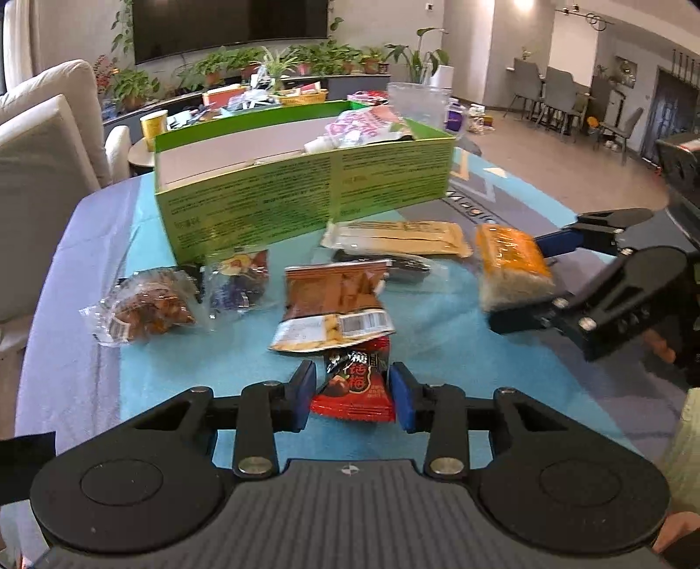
measured depth of the spot at [428, 254] - 252 mm
farther from viewpoint the pink pouch @ [368, 127] vs the orange pack @ [512, 263] - The pink pouch
the red snack packet @ [355, 385] depth value - 149 mm
3D dist the red snack packet @ [355, 385] to the brown peanut packet @ [337, 302] - 55 mm
the green cardboard box @ [306, 201]–the pink pouch @ [368, 127] distance - 90 mm
spatial distance the wrapped pastry @ [145, 307] to the orange pack @ [512, 263] - 219 mm
the beige bar @ [398, 237] z-depth - 253 mm
estimated 3D distance, the beige bar @ [398, 237] to the spot at [89, 171] - 624 mm
